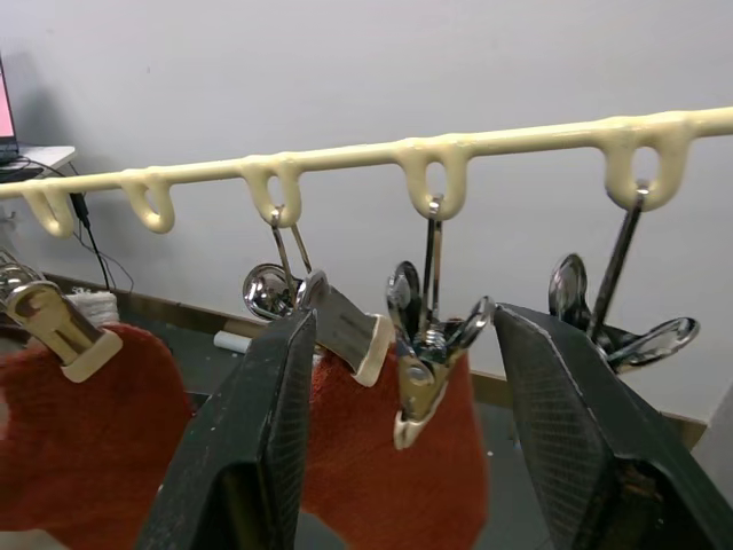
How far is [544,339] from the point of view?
79 mm

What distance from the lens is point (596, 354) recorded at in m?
0.076

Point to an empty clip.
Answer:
(426,343)

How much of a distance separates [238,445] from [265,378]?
0.013m

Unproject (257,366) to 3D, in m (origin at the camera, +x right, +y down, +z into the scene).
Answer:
(-0.018, 0.015, 0.075)

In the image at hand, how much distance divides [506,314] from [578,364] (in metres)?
0.030

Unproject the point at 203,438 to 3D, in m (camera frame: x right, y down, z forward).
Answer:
(-0.024, 0.024, 0.065)

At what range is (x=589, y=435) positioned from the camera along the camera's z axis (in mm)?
64

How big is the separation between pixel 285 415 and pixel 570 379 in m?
0.045

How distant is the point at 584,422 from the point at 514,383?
0.101 ft

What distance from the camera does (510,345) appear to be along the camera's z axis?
0.098 metres

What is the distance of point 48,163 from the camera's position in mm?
885

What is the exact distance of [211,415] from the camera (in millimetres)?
68

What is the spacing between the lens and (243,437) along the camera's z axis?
6.3cm

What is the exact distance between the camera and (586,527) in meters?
0.065
